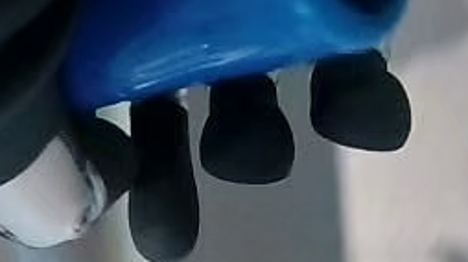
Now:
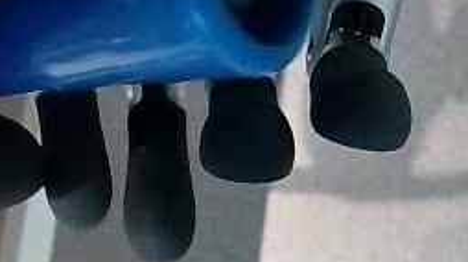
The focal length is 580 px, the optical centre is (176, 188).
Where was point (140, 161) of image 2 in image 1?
moved
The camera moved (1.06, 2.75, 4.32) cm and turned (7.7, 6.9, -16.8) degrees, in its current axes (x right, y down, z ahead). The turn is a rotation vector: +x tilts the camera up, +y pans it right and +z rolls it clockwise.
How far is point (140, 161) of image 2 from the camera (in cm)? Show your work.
Same point in image 1: it moved, so can't triangulate
Depth by eye ≈ 12.7 cm
